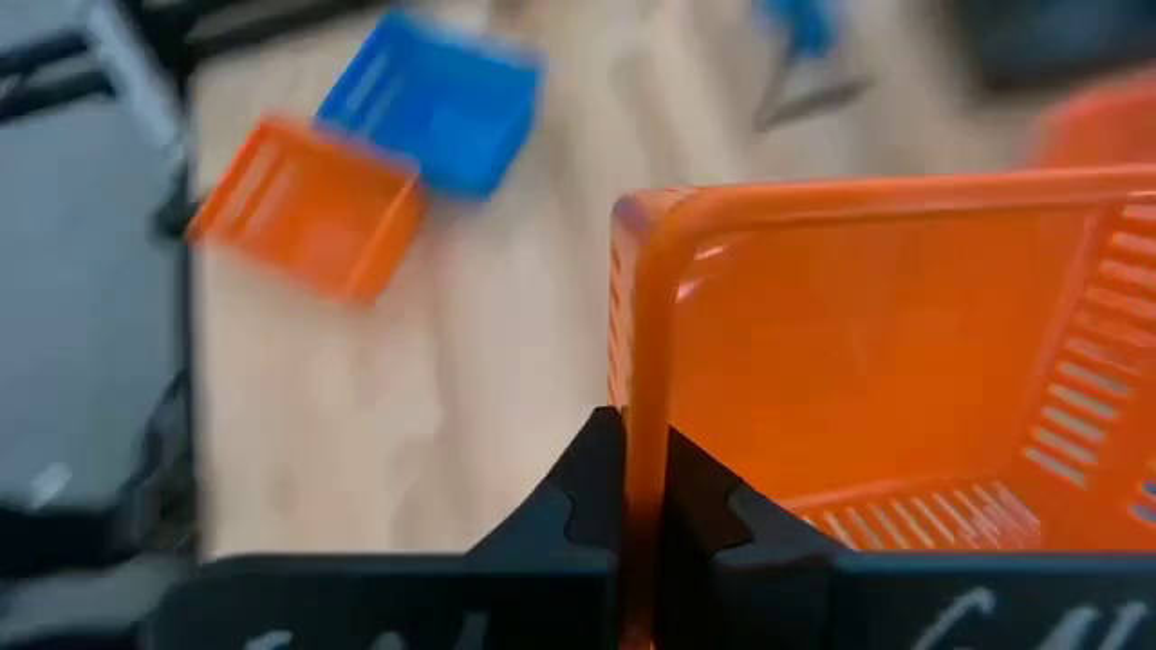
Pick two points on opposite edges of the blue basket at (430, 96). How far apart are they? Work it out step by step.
Real span ≈ 15.5 cm
Edges: (359, 50), (521, 145)
Span in the image = √((521 - 359)² + (145 - 50)²) = 188 px
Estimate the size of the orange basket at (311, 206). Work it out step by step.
Real span ≈ 15.7 cm
Edges: (227, 173), (407, 248)
Span in the image = √((407 - 227)² + (248 - 173)²) = 195 px
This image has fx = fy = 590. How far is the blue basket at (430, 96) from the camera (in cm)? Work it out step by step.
Depth = focal length · real span / span in the image = 590 · 15.5 / 188 = 48.6 cm
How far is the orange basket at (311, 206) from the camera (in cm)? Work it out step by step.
Depth = focal length · real span / span in the image = 590 · 15.7 / 195 = 47.5 cm
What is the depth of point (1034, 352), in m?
0.17
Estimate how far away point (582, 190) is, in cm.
47.7
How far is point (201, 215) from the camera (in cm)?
44.8
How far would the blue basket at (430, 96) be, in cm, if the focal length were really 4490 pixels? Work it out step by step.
Depth = focal length · real span / span in the image = 4490 · 15.5 / 188 = 370.2 cm
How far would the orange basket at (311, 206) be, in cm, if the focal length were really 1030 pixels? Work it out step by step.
Depth = focal length · real span / span in the image = 1030 · 15.7 / 195 = 82.9 cm
